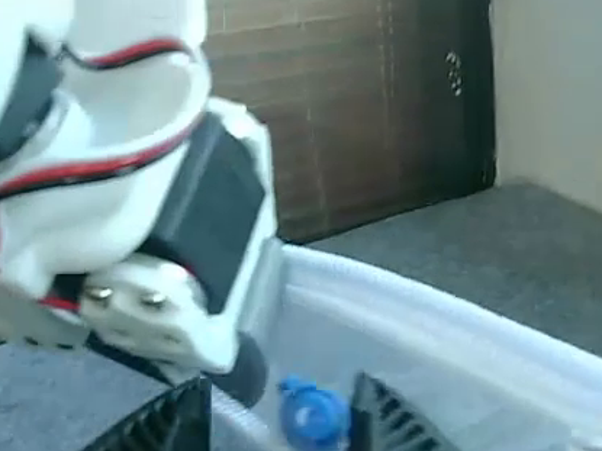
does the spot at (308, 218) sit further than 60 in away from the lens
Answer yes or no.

no

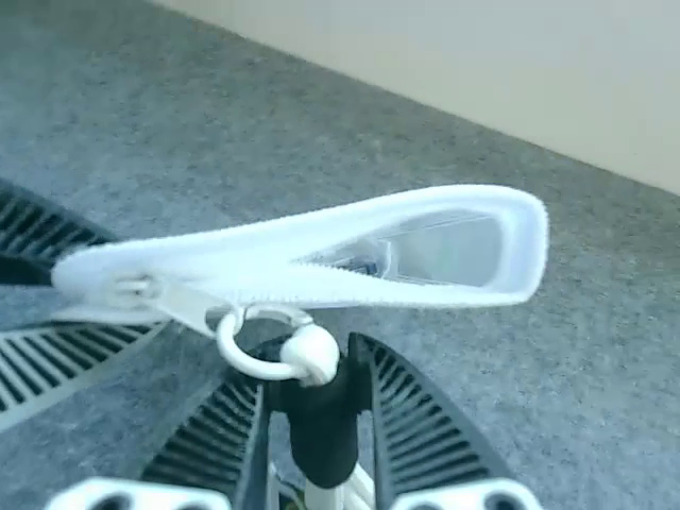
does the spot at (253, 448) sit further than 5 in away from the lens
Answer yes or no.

no

